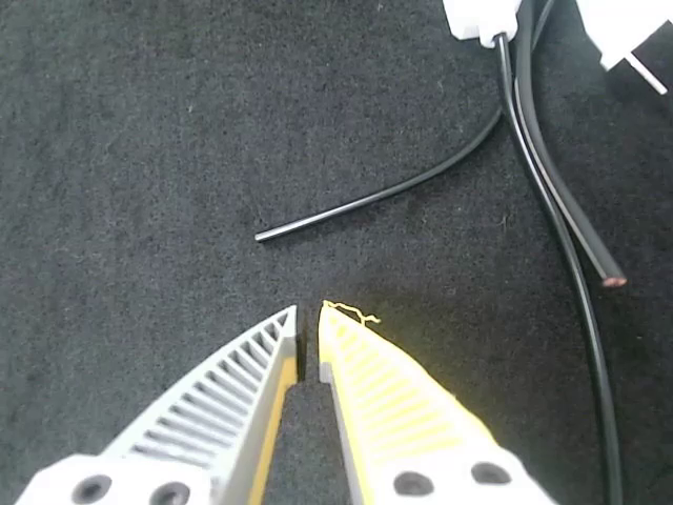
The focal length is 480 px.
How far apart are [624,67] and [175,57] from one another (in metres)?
0.146

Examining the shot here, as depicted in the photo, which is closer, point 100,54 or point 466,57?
point 466,57

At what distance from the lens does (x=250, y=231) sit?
154 mm

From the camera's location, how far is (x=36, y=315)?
0.530 ft

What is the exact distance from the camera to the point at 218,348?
149 millimetres

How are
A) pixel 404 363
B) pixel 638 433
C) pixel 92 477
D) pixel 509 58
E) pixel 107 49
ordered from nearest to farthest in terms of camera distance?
pixel 92 477 < pixel 404 363 < pixel 638 433 < pixel 509 58 < pixel 107 49

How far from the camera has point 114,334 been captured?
0.511ft

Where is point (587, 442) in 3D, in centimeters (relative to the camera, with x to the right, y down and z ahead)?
(7.1, 5.3, 12.9)

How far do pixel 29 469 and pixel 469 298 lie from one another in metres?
0.148

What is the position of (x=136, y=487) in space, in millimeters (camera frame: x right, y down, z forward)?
(-27, 34, 69)

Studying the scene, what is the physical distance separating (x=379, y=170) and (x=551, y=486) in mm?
101

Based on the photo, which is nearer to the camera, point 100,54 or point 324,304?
point 324,304

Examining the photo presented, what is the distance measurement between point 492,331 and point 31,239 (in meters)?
0.156

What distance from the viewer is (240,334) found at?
0.149 meters

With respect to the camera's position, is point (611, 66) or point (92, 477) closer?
point (92, 477)

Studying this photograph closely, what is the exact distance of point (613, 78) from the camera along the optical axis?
0.476ft

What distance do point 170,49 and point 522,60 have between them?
118 mm

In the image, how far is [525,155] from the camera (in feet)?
0.468

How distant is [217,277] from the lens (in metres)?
0.154

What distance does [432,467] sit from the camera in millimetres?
74

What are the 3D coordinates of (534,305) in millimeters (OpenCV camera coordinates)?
(60, 17, 137)

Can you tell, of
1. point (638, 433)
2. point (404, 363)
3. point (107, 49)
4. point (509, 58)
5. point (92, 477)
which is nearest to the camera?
point (92, 477)

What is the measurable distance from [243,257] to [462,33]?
100 millimetres
